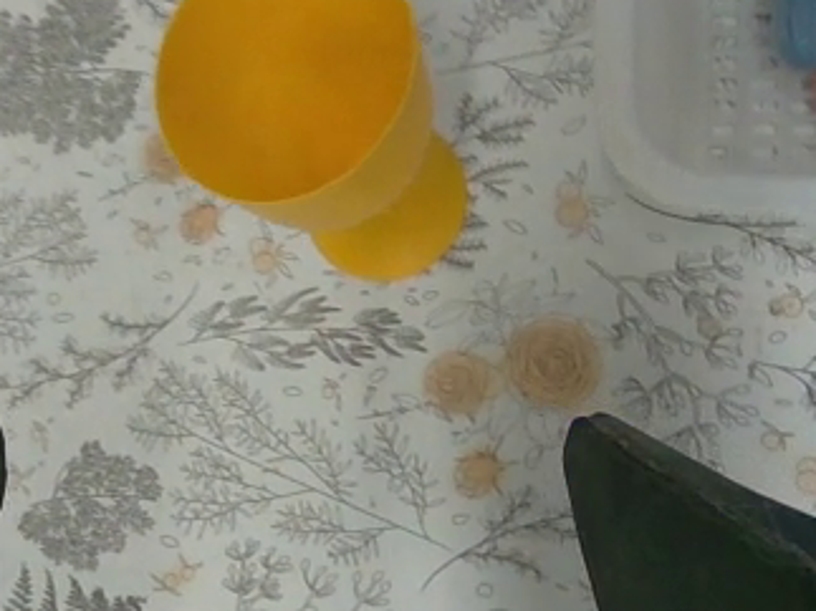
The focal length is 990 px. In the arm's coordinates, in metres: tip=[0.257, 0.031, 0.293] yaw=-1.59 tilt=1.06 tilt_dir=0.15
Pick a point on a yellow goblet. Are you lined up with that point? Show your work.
Yellow goblet: pixel (294, 89)
Spot straight below the gripper: (483, 447)
Error right in the picture ≈ -0.054 m
Error up in the picture ≈ 0.127 m
Picture right, in the arm's axes = (cos(yaw), sin(yaw)) = (cos(-1.59), sin(-1.59)) = (-0.019, -1.000)
Picture up, in the arm's axes = (-sin(yaw), cos(yaw)) = (1.000, -0.019)
Move = error right · picture right + error up · picture up = -0.054 · (-0.019, -1.000) + 0.127 · (1.000, -0.019) = (0.128, 0.052) m
New position = tip + move = (0.257, 0.031) + (0.128, 0.052) = (0.385, 0.083) m
Distance to move = √(0.128² + 0.052²) = 0.138 m
Lined up (within 0.02 m)? 0.138 ≥ 0.02, so no
